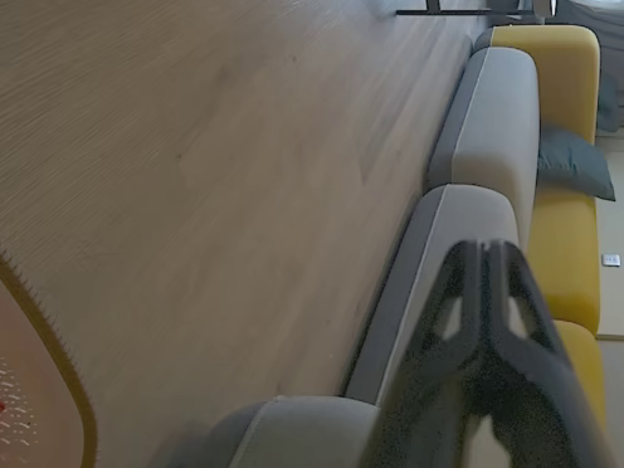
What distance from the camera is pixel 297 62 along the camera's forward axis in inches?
46.47

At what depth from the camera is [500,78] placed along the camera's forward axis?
2.508 meters

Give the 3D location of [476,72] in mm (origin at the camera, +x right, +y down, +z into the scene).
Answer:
(688, -705, 2586)

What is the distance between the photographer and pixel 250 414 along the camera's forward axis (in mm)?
868

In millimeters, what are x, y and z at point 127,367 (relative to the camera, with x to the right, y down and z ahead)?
(-203, 153, 817)

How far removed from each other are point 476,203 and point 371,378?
2.253ft

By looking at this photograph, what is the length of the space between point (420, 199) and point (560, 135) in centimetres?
130.3

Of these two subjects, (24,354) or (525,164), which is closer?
(24,354)

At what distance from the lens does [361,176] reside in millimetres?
1530

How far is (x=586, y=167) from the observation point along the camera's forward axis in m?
2.763

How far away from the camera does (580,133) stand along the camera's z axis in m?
3.016

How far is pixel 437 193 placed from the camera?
1.925m

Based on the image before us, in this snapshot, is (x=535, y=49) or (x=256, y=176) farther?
(x=535, y=49)

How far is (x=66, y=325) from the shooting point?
72.5 centimetres

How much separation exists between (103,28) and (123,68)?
5.0cm

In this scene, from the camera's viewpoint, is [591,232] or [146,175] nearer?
[146,175]

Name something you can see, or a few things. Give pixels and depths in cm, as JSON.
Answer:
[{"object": "basket", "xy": [37, 364], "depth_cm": 51.0}]

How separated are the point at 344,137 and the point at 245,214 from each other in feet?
1.431
